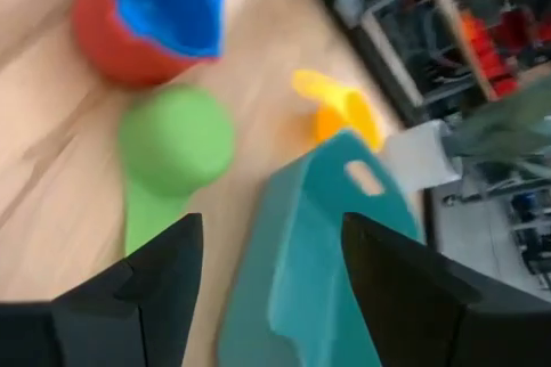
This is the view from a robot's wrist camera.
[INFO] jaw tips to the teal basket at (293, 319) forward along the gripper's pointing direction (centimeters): 13
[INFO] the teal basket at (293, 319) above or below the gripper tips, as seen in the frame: below
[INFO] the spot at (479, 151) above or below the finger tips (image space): above
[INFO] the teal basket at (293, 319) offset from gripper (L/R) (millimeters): right by 34
